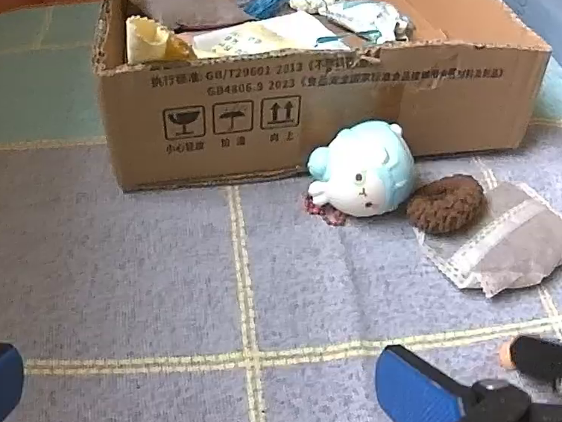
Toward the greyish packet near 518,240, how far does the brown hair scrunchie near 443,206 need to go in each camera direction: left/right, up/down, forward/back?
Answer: 4.3cm right, 1.6cm down and 0.2cm back
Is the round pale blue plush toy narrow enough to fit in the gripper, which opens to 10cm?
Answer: yes
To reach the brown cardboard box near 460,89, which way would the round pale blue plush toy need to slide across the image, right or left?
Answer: right
